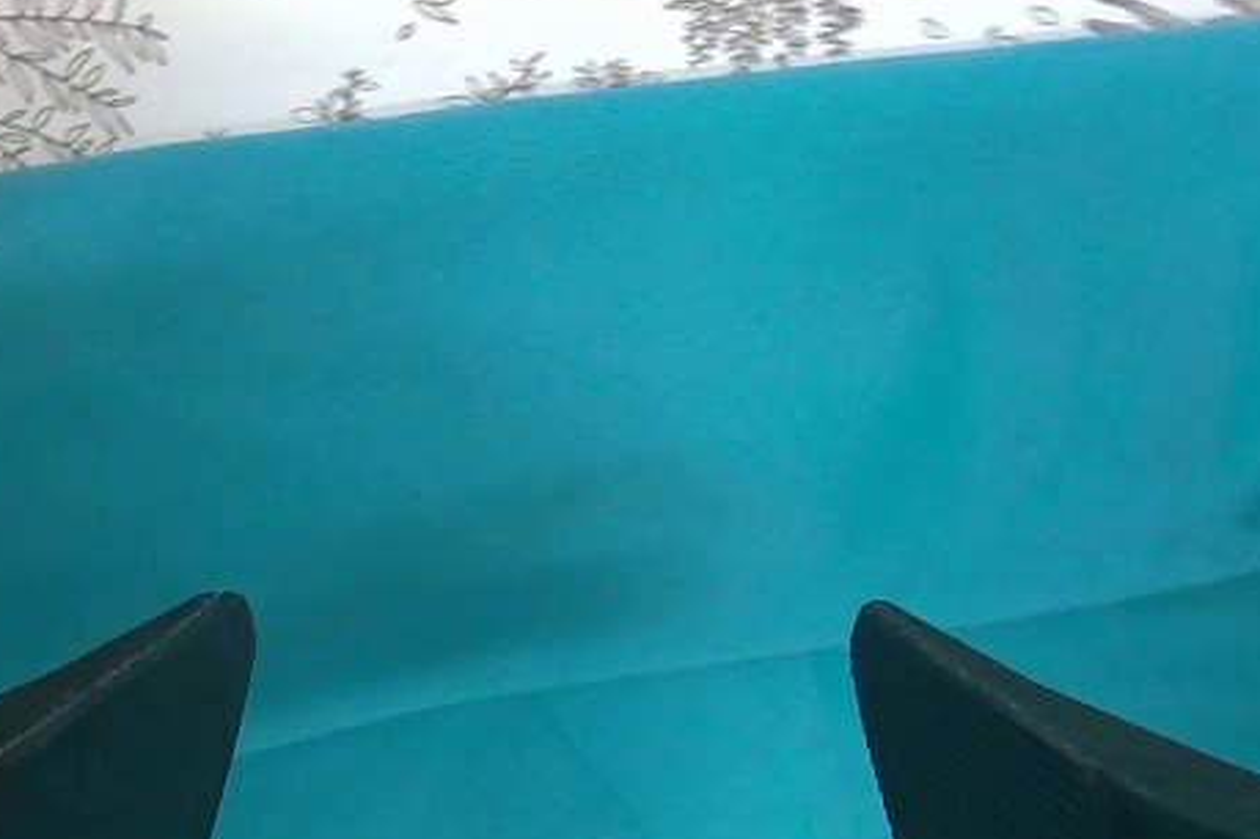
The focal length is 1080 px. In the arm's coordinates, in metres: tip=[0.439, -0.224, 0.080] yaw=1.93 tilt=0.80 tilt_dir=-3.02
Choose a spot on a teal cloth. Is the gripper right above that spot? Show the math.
Teal cloth: pixel (554, 408)
Going straight down, the gripper lands at: (479, 561)
Offset right in the picture ≈ 0.014 m
Offset up in the picture ≈ 0.028 m
Picture right, in the arm's axes = (cos(yaw), sin(yaw)) = (cos(1.93), sin(1.93)) = (-0.352, 0.936)
Picture up, in the arm's axes = (-sin(yaw), cos(yaw)) = (-0.936, -0.352)
Move = offset right × picture right + offset up × picture up = 0.014 × (-0.352, 0.936) + 0.028 × (-0.936, -0.352) = (-0.031, 0.003) m
Goal = tip + move = (0.439, -0.224) + (-0.031, 0.003) = (0.408, -0.221) m
Distance to move = √((-0.031)² + 0.003²) = 0.031 m
Lined up (within 0.02 m)? 0.031 ≥ 0.02, so no
